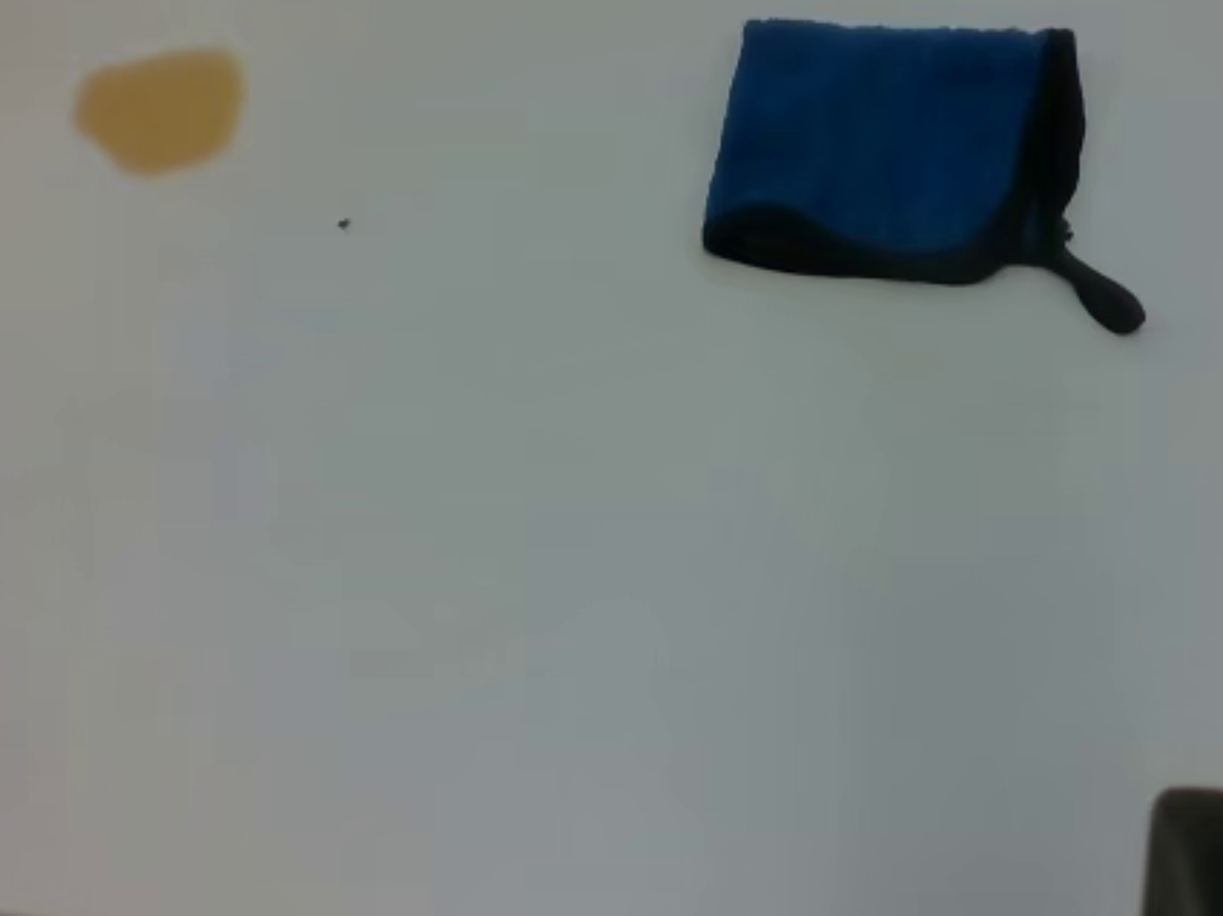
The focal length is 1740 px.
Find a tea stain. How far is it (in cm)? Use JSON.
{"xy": [159, 107], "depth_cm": 62.4}
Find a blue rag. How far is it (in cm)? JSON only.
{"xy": [897, 153], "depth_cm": 60.6}
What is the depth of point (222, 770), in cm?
49.5
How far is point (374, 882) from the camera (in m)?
0.478
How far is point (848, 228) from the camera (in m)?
0.589
